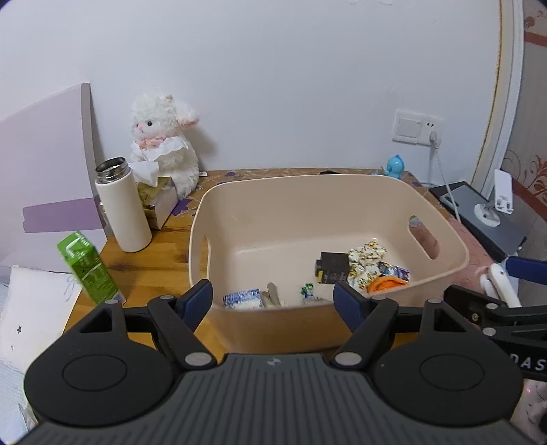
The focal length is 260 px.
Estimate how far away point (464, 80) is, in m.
0.490
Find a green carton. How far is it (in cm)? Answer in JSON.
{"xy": [89, 270], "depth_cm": 24.0}
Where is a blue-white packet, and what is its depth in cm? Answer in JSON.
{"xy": [243, 300], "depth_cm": 30.5}
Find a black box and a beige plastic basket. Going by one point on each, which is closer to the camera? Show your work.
Black box: at (332, 272), depth ≈ 32.3 cm
Beige plastic basket: at (342, 192), depth ≈ 35.9 cm
Comparison: 32.3 < 35.9
Closer to the camera: black box
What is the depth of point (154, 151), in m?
0.448
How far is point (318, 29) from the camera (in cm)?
43.3
